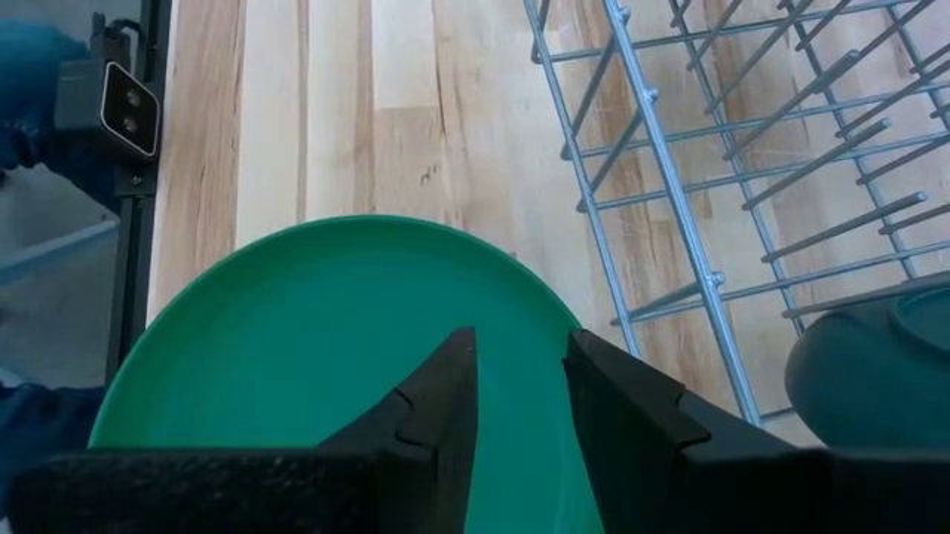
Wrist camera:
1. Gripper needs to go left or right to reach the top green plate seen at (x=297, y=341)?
left
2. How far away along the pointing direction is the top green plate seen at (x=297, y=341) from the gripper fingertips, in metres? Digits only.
0.137
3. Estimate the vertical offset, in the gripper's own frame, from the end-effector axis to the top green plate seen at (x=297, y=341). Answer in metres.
down by 0.074
